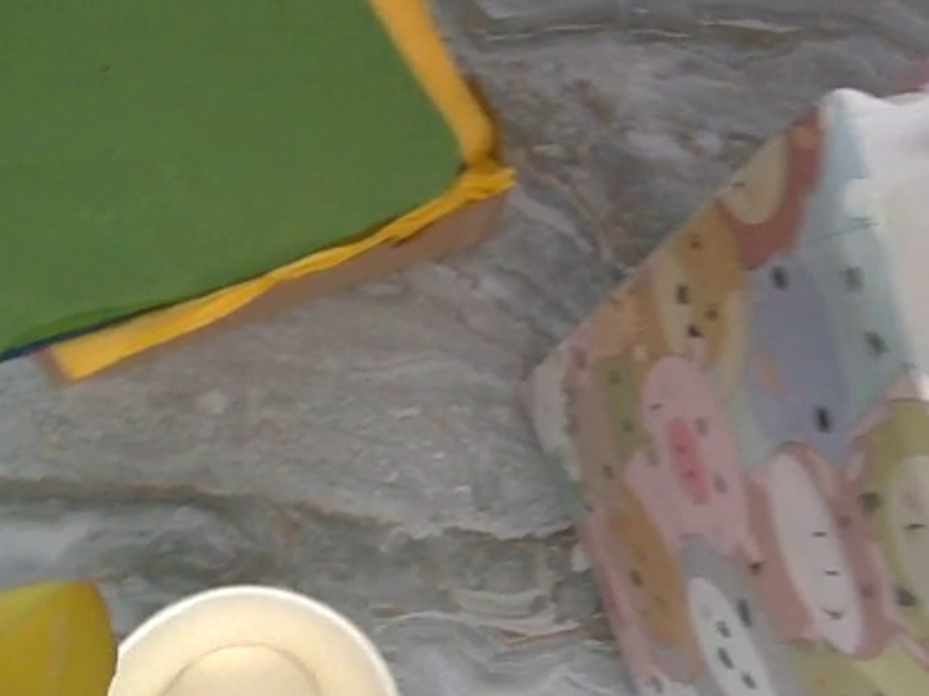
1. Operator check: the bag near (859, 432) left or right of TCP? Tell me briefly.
The bag is positioned to the gripper's right.
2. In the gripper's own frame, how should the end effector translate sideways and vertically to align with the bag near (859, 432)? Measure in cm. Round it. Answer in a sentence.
It's 6 cm to the right and 5 cm down in the gripper's frame.
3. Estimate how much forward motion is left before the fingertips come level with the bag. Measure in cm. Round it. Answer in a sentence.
The along-axis distance from the fingertips to the bag works out to 11 cm.
